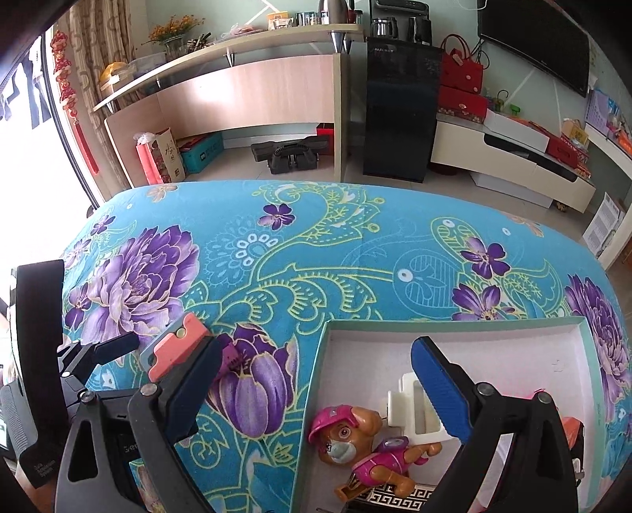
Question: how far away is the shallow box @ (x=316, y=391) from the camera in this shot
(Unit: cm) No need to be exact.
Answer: Close to 15 cm.

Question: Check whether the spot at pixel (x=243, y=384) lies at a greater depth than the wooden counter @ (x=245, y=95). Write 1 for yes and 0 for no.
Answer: 0

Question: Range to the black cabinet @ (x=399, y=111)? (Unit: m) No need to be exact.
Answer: It's roughly 0.85 m from the lens.

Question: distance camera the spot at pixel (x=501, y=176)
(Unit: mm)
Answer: 941 mm, roughly.

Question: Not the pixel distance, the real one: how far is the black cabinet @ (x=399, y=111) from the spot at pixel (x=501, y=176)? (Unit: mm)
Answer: My estimate is 669 mm.

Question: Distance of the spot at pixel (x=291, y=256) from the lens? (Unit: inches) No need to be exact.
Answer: It's roughly 9 in from the lens.

